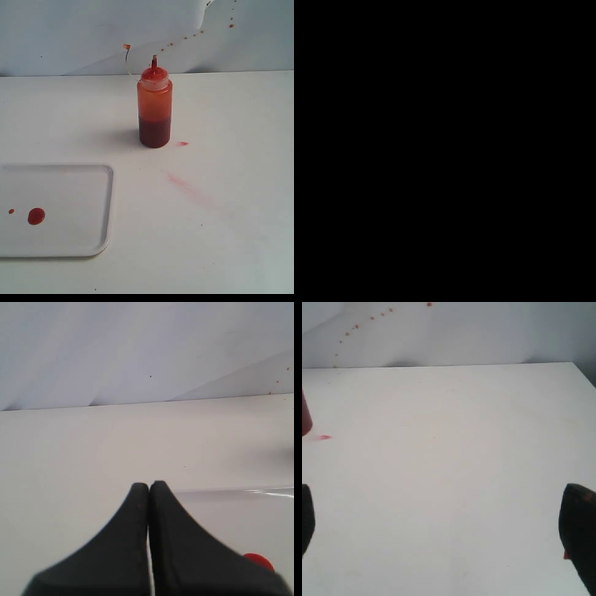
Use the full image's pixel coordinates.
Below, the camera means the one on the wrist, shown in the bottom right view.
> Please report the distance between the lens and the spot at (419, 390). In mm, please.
Approximately 606 mm
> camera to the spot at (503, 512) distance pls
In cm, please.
Approximately 35.0 cm
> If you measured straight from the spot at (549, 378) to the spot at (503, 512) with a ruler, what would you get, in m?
Approximately 0.404 m
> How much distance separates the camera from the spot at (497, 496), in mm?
Approximately 369 mm
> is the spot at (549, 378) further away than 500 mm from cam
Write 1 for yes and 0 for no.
1
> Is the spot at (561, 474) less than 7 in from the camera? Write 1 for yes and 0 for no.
0
